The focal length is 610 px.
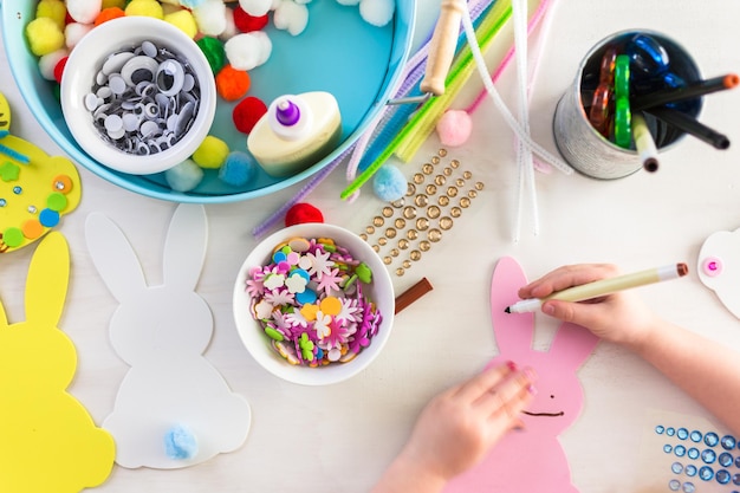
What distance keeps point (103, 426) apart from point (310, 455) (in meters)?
0.19

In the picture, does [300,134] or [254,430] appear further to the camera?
[254,430]

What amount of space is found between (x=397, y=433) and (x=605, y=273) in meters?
0.23

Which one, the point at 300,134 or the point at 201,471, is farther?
the point at 201,471

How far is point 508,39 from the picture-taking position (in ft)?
1.88

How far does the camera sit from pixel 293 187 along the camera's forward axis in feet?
1.87

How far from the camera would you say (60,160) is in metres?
0.56

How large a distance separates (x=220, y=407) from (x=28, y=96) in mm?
307

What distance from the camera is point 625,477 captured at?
56cm

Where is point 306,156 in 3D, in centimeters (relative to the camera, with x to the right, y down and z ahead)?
(-5, -7, 51)

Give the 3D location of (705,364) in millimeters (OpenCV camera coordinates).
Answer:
(294, 104, 533)

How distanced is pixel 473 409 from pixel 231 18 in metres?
0.41

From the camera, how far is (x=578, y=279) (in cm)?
51

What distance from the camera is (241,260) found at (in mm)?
566

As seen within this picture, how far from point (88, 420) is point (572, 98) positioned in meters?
0.51

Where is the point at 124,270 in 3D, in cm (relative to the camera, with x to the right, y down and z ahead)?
(-23, 2, 56)

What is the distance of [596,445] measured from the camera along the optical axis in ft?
1.83

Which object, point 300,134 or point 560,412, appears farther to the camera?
point 560,412

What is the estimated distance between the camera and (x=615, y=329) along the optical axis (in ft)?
1.73

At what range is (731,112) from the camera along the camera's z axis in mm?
572

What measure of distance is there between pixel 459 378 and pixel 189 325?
0.25 meters
